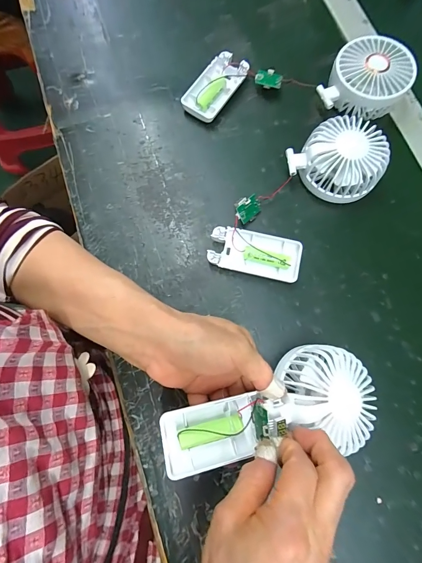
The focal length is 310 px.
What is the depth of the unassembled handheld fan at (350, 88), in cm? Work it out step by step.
Edges: (195, 82), (416, 77)
Physical size ≈ 26.3 cm
Size in pixels = √((416 - 195)² + (82 - 77)²) = 221 px
Distance = focal length · physical size / size in pixels = 310 · 26.3 / 221 = 36.9 cm
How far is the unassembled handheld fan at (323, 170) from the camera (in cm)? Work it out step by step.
Edges: (368, 120), (241, 271)
Physical size ≈ 21.0 cm
Size in pixels = √((368 - 241)² + (271 - 120)²) = 197 px
Distance = focal length · physical size / size in pixels = 310 · 21.0 / 197 = 33.0 cm
